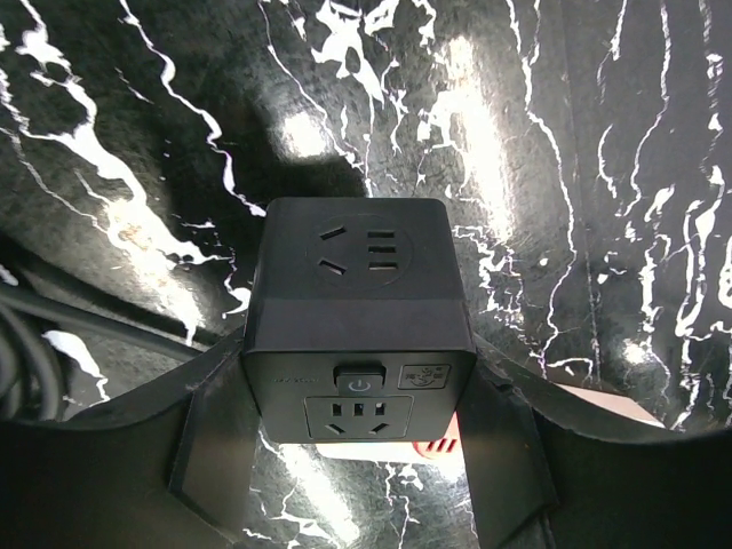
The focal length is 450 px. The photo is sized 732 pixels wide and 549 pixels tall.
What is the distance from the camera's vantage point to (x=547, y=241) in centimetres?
23.8

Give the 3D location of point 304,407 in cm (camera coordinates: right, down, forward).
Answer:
(-1.8, 3.7, 12.6)

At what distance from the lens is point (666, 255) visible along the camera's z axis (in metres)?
0.28

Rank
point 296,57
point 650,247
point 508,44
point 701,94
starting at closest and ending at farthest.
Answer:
point 296,57
point 508,44
point 701,94
point 650,247

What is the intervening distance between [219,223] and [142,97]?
0.05 meters

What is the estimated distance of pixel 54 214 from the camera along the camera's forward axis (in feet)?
0.52

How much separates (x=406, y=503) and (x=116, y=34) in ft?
0.94

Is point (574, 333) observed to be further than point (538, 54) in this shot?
Yes

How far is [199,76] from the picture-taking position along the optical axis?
15.5 cm

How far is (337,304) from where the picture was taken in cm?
11.5

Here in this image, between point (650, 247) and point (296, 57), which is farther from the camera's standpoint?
point (650, 247)

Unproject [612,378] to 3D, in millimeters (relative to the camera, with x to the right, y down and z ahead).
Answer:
(170, 69, 307)

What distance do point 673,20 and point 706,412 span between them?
1.038ft

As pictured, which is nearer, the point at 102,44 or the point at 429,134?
the point at 102,44

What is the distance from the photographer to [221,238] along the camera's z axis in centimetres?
18.0

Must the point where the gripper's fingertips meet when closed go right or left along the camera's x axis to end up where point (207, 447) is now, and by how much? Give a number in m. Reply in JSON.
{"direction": "left", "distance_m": 0.030}

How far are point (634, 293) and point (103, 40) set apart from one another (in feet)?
0.99

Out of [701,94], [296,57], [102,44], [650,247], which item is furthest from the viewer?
[650,247]

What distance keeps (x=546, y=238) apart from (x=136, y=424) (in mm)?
220

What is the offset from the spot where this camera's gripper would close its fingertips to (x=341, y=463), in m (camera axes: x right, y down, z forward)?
(-0.013, 0.085, 0.102)

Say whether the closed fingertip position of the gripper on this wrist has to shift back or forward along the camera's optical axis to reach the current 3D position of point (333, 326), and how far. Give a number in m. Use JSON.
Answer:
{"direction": "back", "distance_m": 0.038}

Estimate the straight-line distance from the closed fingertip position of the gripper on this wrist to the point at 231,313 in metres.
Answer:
0.07

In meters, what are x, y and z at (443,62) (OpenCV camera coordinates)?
(0.031, -0.089, 0.182)

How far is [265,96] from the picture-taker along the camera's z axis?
0.542ft

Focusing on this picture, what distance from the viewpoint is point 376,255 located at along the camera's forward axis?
0.415ft

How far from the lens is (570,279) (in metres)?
0.26

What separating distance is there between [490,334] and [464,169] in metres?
0.10
